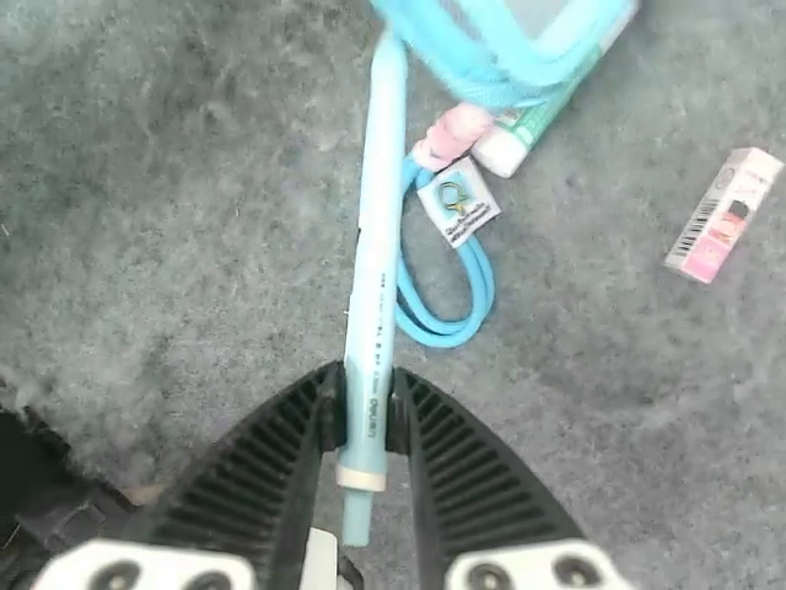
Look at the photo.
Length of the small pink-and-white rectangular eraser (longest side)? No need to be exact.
Around 6cm.

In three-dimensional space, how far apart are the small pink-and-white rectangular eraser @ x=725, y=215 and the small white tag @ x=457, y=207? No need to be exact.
Around 11cm.

